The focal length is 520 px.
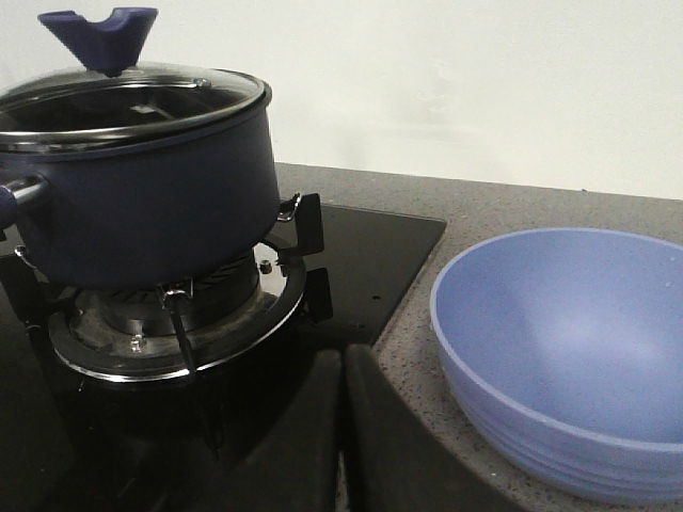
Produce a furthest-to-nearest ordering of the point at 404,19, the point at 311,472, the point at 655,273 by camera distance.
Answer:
the point at 404,19 → the point at 655,273 → the point at 311,472

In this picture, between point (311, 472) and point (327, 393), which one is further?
point (327, 393)

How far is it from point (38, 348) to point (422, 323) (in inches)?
9.88

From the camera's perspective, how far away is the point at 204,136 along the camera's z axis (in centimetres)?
26.2

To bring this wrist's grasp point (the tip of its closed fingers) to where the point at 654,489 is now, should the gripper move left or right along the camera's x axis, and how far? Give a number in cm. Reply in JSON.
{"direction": "right", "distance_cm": 10.3}

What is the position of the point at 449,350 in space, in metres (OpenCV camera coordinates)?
(0.042, 0.043, 0.213)

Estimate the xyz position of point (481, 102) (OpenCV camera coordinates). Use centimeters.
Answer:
(13.1, -13.6, 50.3)

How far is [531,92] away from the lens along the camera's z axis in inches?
18.90

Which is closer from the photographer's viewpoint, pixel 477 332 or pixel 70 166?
pixel 70 166

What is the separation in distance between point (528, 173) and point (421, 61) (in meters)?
0.152

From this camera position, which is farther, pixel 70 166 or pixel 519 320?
pixel 519 320

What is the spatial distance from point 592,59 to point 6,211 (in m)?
0.444

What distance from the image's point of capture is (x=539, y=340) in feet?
0.974

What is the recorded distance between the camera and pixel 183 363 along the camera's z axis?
1.014 feet

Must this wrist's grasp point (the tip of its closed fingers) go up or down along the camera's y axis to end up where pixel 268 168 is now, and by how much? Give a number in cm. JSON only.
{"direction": "up", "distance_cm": 8.0}

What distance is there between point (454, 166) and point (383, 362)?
0.289 metres

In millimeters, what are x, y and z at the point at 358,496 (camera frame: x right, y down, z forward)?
(2, 40, 84)

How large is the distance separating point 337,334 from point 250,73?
374mm

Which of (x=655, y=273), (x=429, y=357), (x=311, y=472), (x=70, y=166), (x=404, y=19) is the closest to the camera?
(x=311, y=472)

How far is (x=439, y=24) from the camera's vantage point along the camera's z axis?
1.595 ft

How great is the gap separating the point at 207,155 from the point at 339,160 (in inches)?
13.35

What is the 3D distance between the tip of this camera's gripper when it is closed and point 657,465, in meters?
0.117

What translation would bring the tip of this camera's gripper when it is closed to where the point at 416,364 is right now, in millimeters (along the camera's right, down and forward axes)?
(42, 40, 196)

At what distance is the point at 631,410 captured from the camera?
26.0 centimetres

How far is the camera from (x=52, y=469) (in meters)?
0.259

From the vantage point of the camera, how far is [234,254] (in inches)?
12.03

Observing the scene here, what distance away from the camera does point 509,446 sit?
20.0cm
